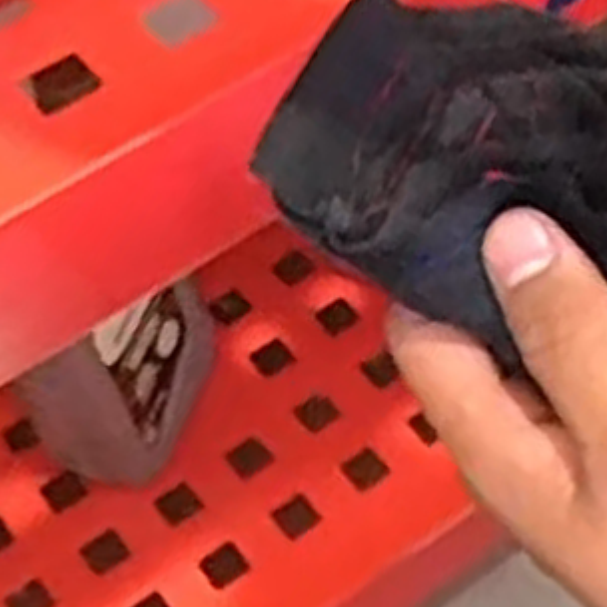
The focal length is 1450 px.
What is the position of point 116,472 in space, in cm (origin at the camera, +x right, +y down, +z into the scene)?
(-9.6, 8.7, 76.2)

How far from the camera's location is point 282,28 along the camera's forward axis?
1.508ft

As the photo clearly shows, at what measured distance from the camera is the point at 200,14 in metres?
0.46

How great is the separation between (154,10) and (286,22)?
4.3 cm

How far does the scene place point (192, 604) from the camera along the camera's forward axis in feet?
2.39

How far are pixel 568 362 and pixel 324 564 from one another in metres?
0.45

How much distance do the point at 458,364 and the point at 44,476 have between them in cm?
47.1

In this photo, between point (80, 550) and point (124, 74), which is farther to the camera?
point (80, 550)

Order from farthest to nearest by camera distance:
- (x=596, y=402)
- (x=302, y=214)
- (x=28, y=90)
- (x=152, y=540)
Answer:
1. (x=152, y=540)
2. (x=28, y=90)
3. (x=302, y=214)
4. (x=596, y=402)

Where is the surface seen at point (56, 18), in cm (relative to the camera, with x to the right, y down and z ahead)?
(-7.9, -9.2, 46.9)

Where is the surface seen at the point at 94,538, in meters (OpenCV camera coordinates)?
(-0.106, 0.119, 0.750)

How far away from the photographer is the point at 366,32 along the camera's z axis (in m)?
0.37

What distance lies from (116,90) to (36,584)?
365 millimetres

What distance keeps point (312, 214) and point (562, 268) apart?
0.193ft

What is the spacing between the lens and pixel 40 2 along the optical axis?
0.47 m

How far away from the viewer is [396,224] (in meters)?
0.32

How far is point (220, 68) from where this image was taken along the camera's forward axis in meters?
0.45

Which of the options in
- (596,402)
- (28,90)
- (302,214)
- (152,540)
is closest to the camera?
(596,402)

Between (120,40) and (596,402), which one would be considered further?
(120,40)

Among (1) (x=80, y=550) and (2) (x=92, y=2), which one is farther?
(1) (x=80, y=550)

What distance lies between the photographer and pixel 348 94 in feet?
1.16

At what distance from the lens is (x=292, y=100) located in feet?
1.16
